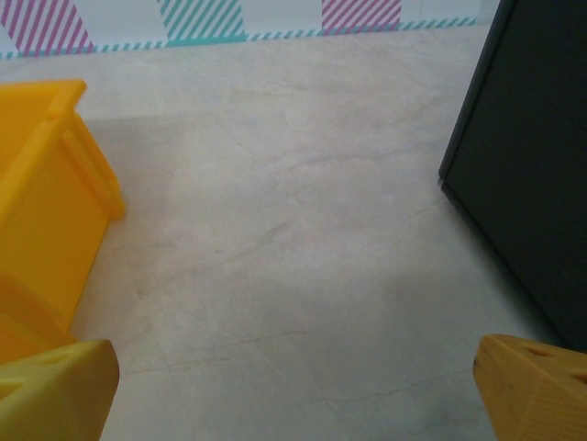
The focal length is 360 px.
Operator: If air were blown at the yellow-orange bin near (41, 203) from the photo's middle outward, which way would the yellow-orange bin near (41, 203) be pushed, right or left?
Robot: Left.
Operator: Which half of the picture would contain the part of the yellow-orange bin near (41, 203), right or left, after a flip that keeps the left and right edges where they are?
Robot: Left.
